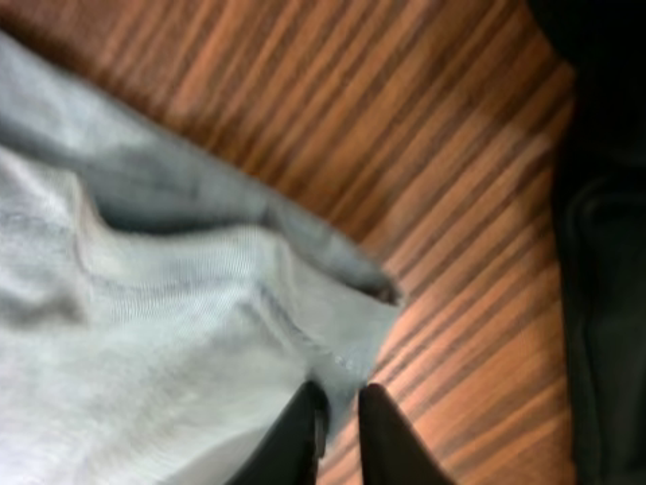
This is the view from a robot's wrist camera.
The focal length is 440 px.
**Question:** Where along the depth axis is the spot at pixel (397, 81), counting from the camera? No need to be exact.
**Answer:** 0.09 m

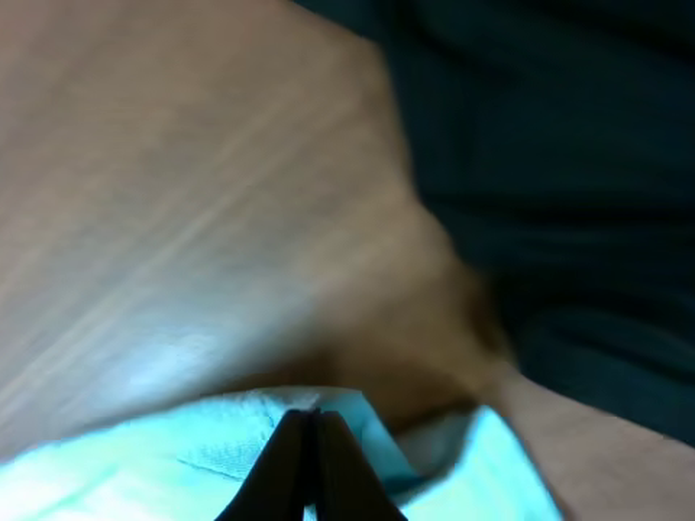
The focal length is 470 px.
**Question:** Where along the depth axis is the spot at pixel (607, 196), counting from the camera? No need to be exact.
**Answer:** 0.18 m

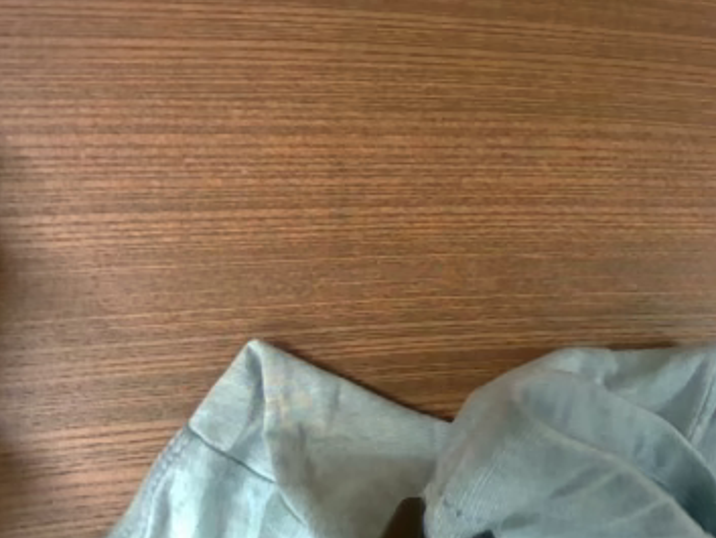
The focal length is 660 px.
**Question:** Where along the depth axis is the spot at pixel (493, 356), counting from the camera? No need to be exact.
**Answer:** 0.23 m

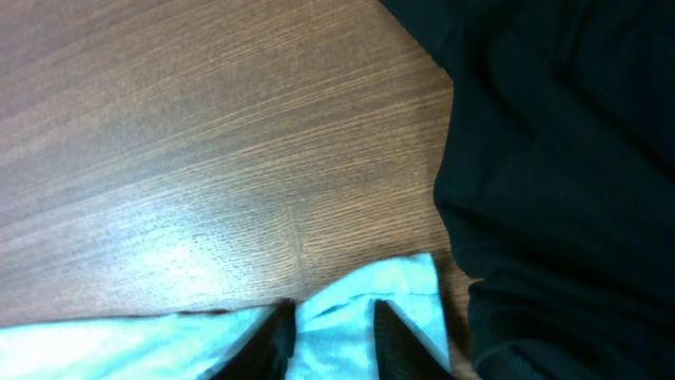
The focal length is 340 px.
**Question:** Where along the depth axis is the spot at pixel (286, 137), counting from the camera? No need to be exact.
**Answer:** 0.21 m

